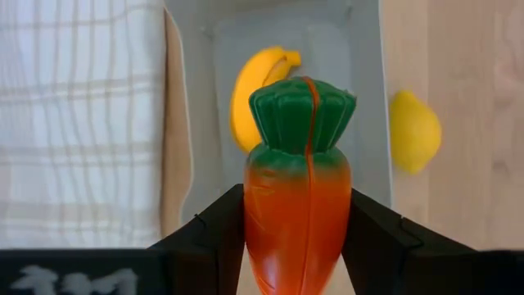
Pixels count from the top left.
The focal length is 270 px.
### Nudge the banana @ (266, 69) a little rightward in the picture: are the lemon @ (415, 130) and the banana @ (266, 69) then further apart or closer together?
Closer together

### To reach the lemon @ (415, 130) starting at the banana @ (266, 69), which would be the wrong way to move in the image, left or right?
Left

